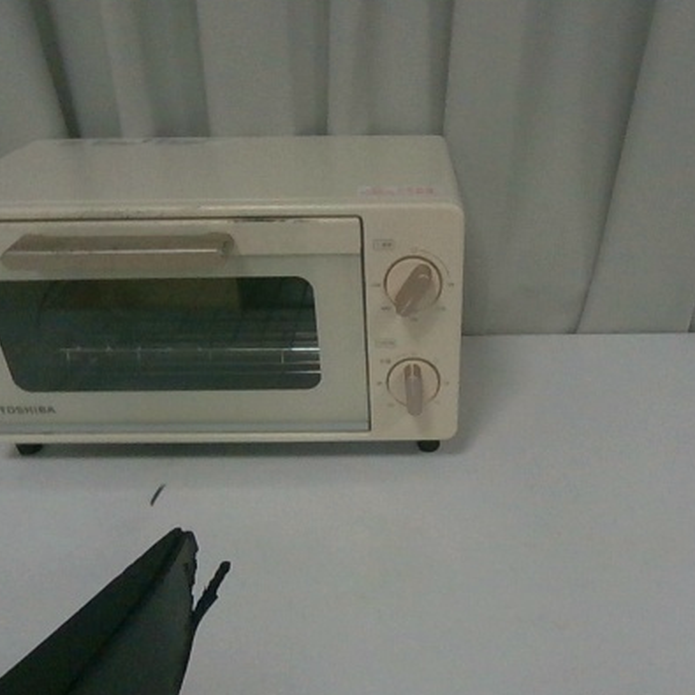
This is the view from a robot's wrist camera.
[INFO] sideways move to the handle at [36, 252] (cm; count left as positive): 21.8
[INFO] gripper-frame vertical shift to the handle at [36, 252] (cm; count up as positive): -7.1
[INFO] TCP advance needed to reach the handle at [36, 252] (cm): 30.9
